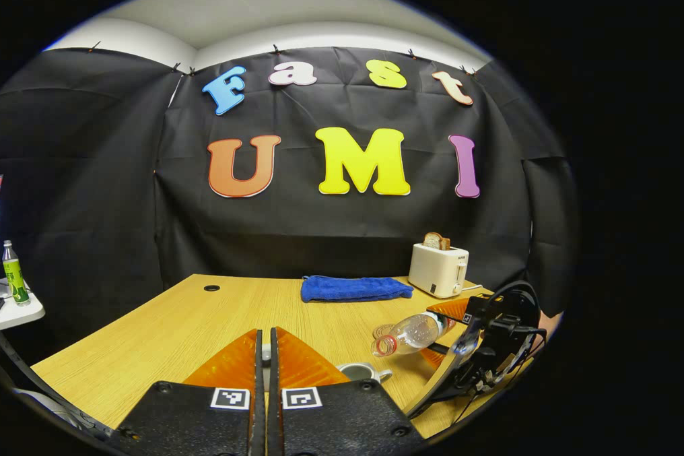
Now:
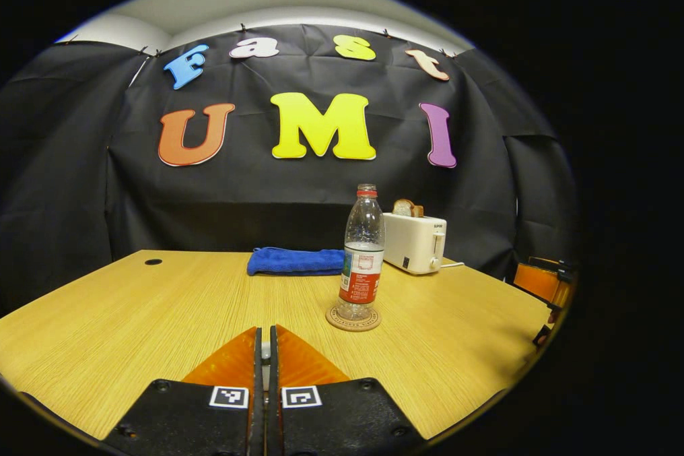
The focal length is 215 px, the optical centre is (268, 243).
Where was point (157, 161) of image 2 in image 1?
[209, 191]
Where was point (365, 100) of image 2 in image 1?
[401, 135]
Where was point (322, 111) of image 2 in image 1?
[363, 147]
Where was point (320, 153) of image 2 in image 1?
[361, 190]
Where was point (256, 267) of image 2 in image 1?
[310, 295]
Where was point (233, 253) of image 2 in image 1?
[283, 280]
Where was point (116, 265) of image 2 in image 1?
[176, 290]
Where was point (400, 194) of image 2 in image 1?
[430, 226]
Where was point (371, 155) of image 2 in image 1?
[407, 191]
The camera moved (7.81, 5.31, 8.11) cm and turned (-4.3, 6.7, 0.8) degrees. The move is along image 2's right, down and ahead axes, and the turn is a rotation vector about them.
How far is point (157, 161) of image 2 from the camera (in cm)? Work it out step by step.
Match in image 1: (209, 191)
Lens distortion: too large to triangulate
Depth ≈ 66.6 cm
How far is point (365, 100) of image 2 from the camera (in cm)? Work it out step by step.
Match in image 1: (401, 135)
Lens distortion: too large to triangulate
Depth ≈ 54.1 cm
